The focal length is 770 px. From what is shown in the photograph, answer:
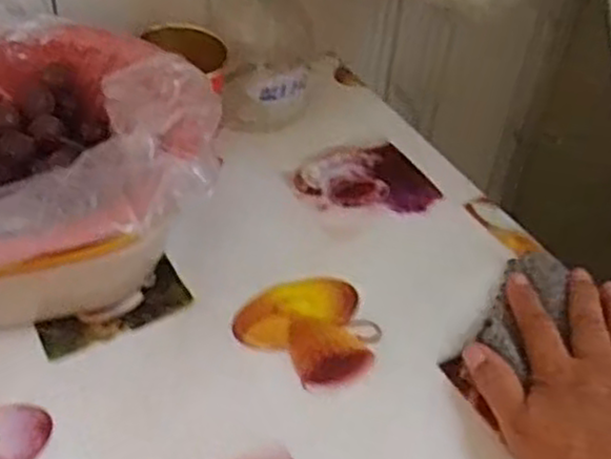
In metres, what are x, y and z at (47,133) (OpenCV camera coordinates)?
(-0.170, -0.063, 0.491)

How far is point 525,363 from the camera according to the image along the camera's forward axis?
46.4 centimetres

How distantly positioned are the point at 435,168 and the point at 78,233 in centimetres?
32.6

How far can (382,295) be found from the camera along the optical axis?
51.6 cm

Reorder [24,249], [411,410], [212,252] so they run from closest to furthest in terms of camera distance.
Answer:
1. [24,249]
2. [411,410]
3. [212,252]

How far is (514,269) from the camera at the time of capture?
53.4 centimetres

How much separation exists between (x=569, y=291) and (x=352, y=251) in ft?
0.460

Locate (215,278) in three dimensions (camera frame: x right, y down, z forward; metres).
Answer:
(-0.061, 0.033, 0.514)

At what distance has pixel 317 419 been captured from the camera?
0.449m

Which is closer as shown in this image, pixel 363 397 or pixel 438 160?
pixel 363 397

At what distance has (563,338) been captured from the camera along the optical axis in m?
0.476

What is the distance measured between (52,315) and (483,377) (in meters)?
0.266

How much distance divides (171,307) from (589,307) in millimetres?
261

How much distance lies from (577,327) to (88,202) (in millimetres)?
299

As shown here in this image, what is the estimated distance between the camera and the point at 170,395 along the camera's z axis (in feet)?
1.472

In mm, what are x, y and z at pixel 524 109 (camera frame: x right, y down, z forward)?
(267, -148, 968)

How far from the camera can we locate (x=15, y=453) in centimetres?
42.1

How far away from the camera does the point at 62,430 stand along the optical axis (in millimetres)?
431

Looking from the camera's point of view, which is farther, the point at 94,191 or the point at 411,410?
the point at 411,410

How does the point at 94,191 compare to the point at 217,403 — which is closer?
the point at 94,191

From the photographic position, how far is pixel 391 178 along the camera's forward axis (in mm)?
595

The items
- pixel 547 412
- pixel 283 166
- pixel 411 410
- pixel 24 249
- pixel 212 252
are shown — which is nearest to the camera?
pixel 24 249

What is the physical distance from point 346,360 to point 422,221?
13.5cm
